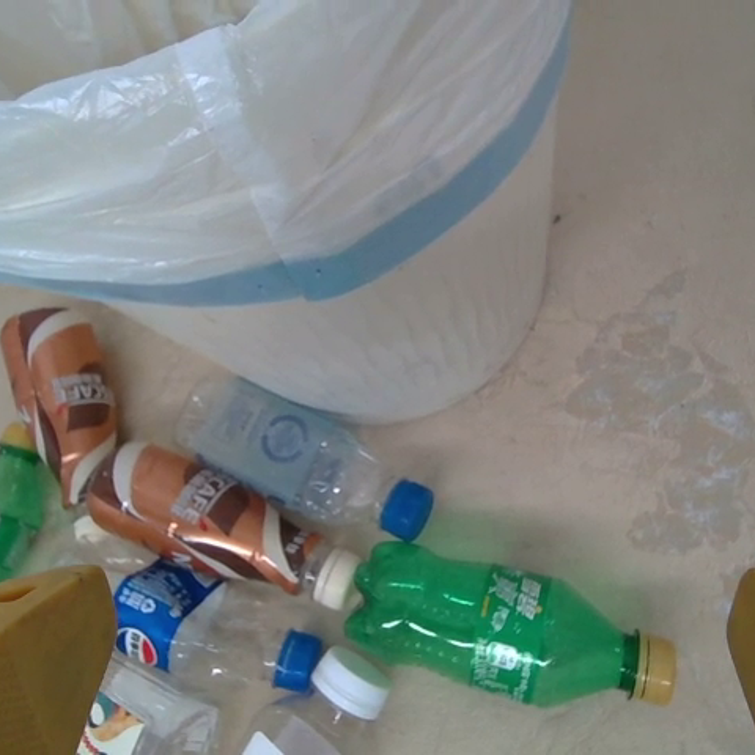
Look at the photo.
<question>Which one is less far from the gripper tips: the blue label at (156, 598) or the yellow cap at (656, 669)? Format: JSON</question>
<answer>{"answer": "yellow cap"}</answer>
